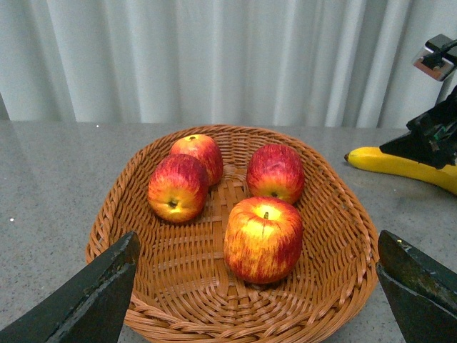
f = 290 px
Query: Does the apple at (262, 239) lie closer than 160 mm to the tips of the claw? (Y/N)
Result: Y
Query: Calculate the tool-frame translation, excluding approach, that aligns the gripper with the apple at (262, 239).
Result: right 18 mm; down 83 mm
